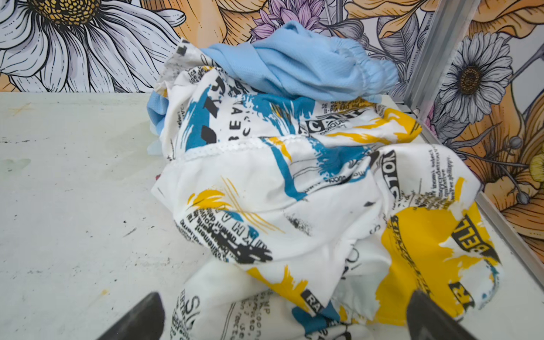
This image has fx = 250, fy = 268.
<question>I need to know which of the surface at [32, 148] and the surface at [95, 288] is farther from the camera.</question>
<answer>The surface at [32, 148].</answer>
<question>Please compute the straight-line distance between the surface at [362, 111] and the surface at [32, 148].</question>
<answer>~385 millimeters.</answer>
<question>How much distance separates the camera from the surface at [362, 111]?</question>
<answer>~191 millimeters.</answer>
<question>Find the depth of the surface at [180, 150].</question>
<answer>~162 millimeters.</answer>
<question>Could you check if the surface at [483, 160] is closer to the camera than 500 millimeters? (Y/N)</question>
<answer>Y.</answer>
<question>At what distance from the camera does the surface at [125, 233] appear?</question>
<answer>~235 millimeters.</answer>
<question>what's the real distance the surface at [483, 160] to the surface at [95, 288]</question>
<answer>~471 millimeters.</answer>
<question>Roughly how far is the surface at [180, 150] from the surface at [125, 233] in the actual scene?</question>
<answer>~124 millimeters.</answer>
